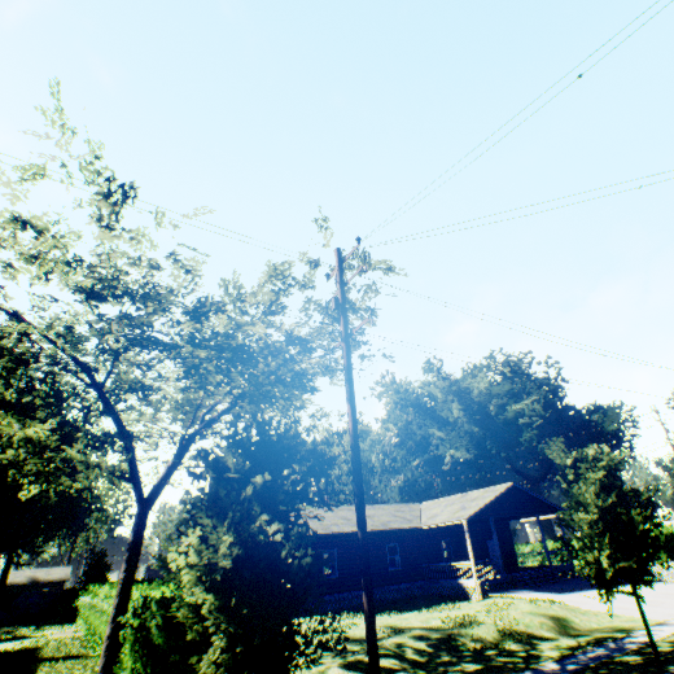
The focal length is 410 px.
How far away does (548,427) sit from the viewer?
2753 inches

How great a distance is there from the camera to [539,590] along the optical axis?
81.0 ft

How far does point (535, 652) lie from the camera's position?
14423 millimetres

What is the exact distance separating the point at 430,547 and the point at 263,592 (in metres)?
27.6

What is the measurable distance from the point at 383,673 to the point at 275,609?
10.00 m

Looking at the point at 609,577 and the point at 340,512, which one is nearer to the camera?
the point at 609,577

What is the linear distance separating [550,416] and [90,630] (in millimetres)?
71548

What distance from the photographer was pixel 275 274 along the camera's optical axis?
575 inches

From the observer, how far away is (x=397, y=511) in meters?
33.4

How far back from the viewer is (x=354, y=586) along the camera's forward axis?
2641cm

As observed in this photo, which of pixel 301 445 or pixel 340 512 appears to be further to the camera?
pixel 340 512

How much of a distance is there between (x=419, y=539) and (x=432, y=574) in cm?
240

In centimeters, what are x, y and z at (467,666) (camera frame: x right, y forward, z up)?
(433, 1349, -1092)

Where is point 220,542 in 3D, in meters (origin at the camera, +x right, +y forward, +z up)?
(-1.85, 6.84, -3.35)

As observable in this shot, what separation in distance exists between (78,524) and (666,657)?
82.4 m

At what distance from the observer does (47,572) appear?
7553 centimetres

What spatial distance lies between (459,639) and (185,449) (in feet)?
42.1

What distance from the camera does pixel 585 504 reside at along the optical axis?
1268 centimetres

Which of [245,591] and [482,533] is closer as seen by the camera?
[245,591]

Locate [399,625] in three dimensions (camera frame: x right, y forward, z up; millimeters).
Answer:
(2845, 18301, -12851)

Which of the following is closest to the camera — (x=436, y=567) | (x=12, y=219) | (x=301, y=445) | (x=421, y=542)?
(x=301, y=445)

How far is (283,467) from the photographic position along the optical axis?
8356mm

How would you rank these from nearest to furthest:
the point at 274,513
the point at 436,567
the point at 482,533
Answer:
the point at 274,513 < the point at 436,567 < the point at 482,533
